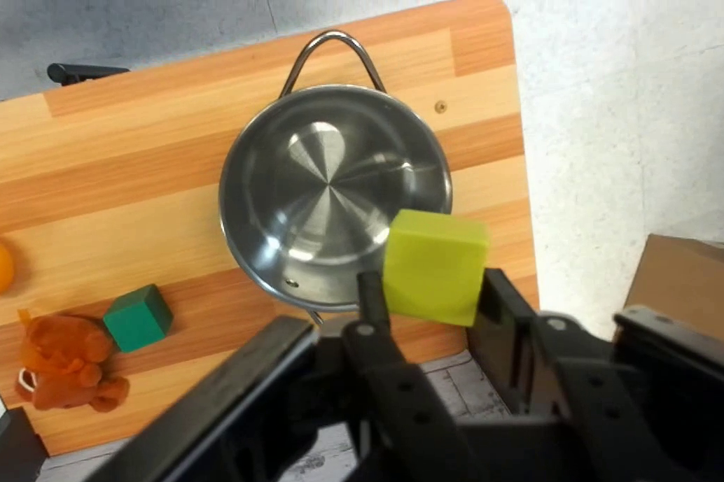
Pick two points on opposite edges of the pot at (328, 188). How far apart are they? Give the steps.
Physical size: about 12.2 cm
Opposite edges: (242, 269), (403, 103)
Size in pixels = sqrt((403 - 242)^2 + (269 - 103)^2) = 231 px
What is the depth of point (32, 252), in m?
0.328
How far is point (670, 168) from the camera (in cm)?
91.4
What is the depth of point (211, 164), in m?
0.323
